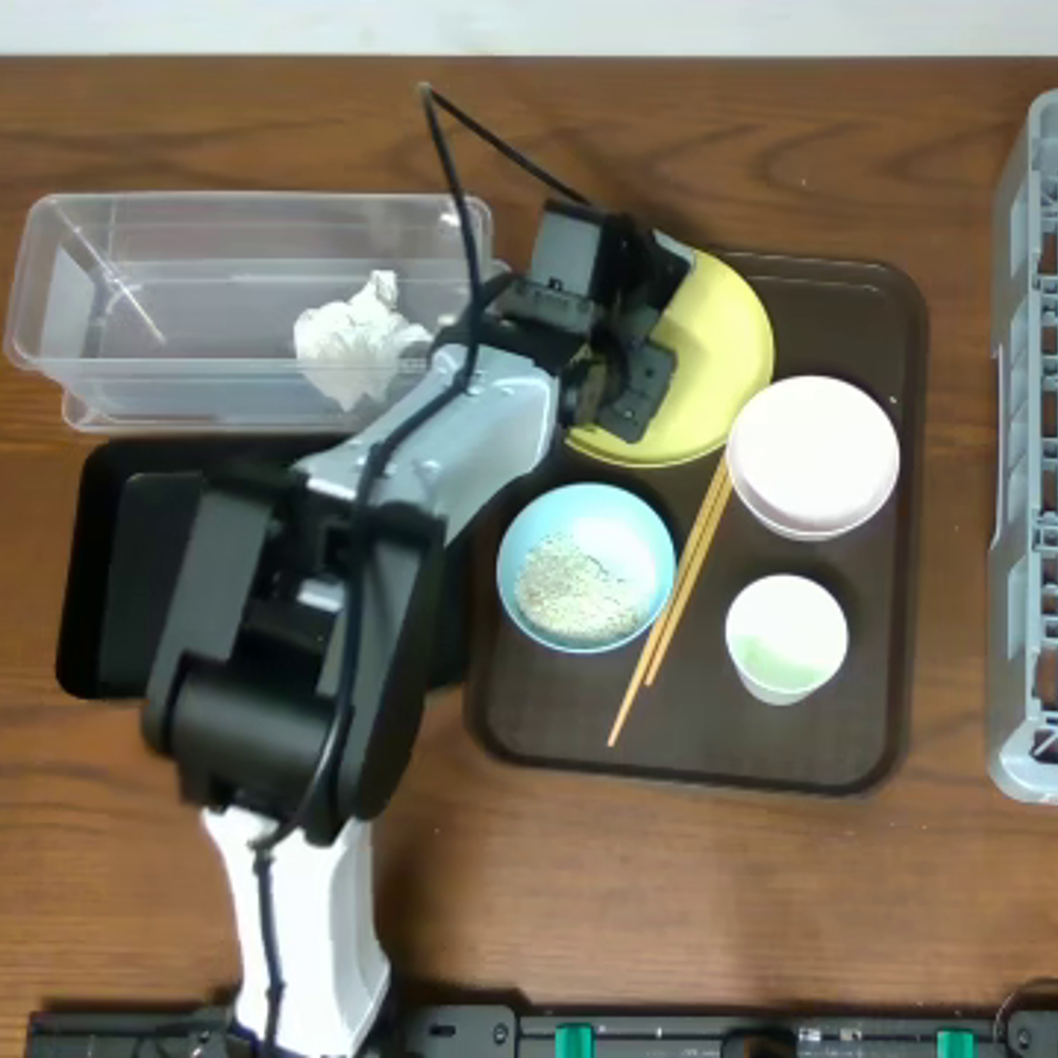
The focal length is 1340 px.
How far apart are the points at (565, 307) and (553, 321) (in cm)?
1.1
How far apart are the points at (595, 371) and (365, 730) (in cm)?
27.8
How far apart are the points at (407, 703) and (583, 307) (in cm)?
28.7
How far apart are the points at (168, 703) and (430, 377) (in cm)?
20.6
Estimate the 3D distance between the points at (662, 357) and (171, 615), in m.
0.420
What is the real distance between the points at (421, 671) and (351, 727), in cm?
4.9
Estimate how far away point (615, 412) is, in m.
0.876
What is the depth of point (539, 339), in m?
0.706
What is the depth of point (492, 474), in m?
0.642
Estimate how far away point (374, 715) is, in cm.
50.5
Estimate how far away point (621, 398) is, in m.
0.874
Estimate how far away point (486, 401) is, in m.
0.635
